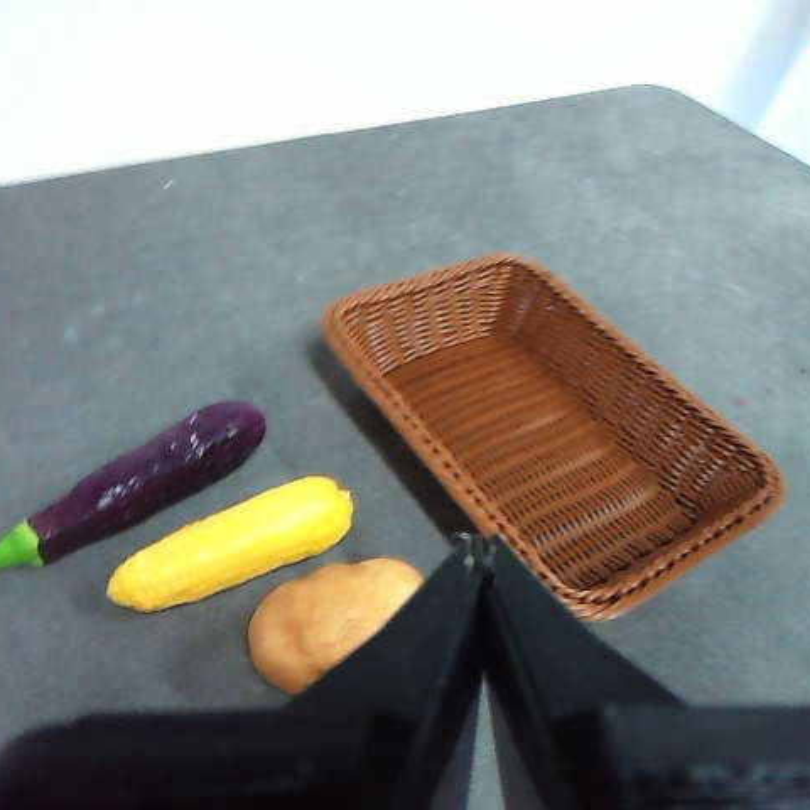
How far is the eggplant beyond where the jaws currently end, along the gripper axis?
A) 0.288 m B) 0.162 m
A
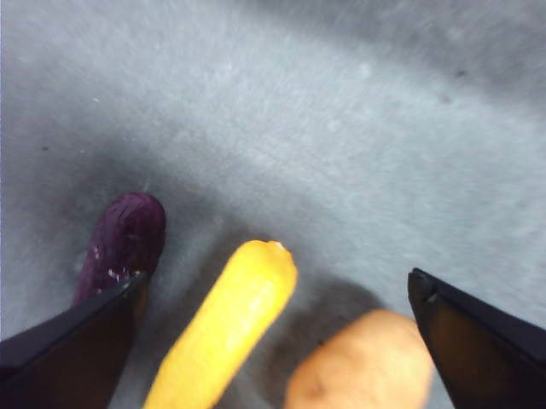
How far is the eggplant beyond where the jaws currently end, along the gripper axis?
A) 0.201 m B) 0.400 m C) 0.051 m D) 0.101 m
D
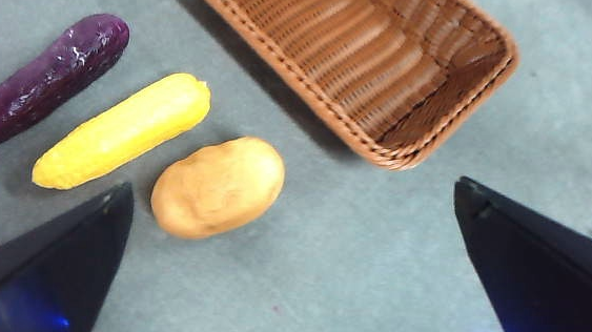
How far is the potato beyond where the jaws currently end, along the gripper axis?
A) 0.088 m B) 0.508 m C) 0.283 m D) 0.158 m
D
